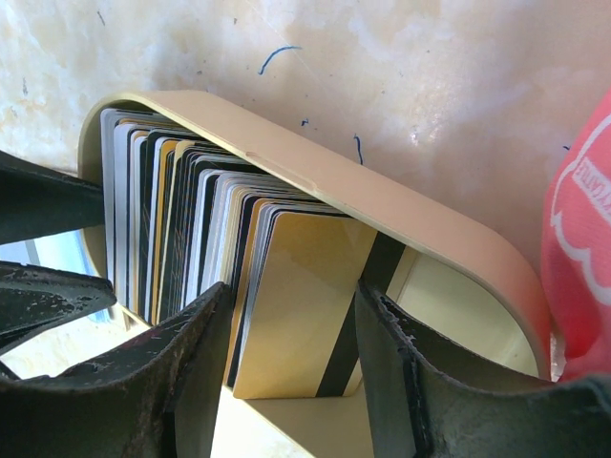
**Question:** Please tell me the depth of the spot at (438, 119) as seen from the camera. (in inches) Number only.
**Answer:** 5

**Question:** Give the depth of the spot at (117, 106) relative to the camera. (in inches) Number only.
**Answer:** 6

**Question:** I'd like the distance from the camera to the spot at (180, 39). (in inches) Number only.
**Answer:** 7

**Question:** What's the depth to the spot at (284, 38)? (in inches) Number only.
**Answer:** 6

